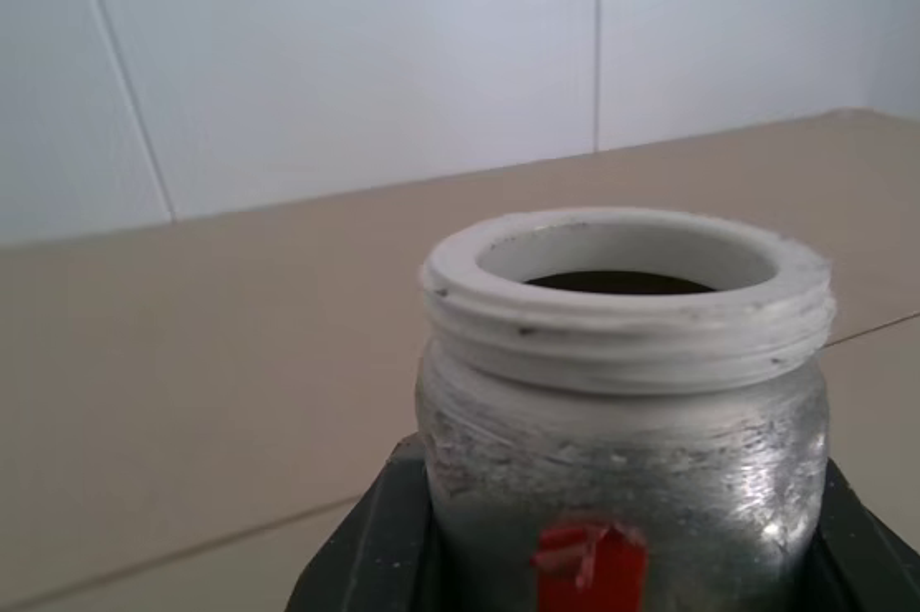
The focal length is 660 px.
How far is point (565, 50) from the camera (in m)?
0.56
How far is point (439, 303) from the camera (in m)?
0.06
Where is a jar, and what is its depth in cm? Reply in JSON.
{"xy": [619, 371], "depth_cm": 5.4}
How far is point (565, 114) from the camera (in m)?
0.59
